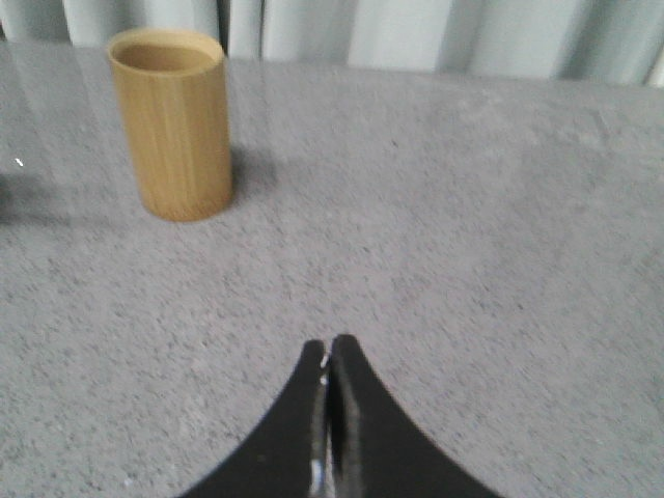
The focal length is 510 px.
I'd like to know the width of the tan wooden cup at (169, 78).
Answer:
7.5 centimeters or so.
